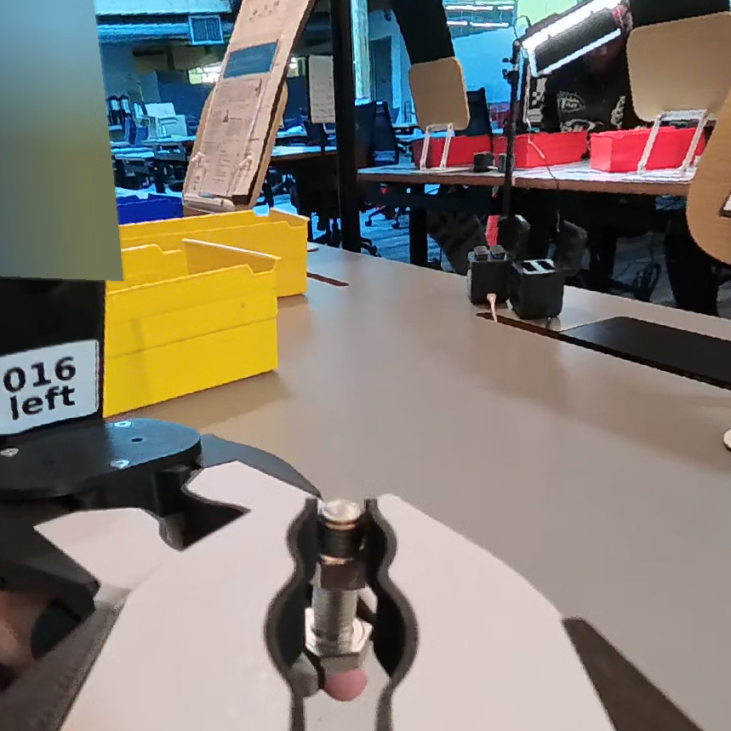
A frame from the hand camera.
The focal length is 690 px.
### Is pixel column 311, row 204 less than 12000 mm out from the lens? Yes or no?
yes

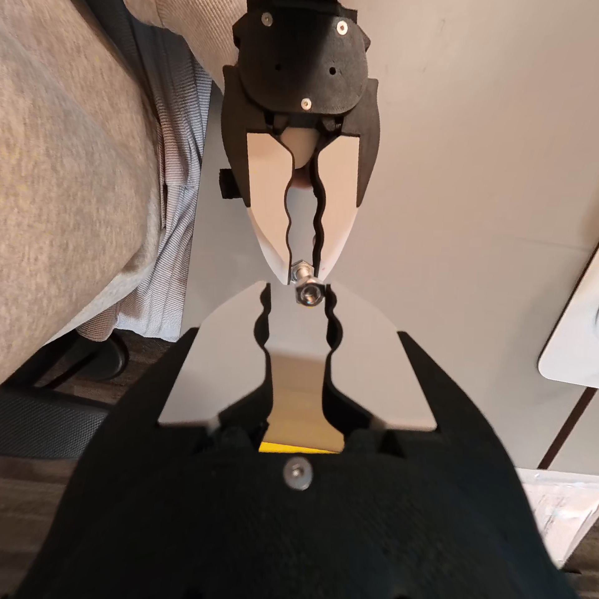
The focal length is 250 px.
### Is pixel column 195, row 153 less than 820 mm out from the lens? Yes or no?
yes

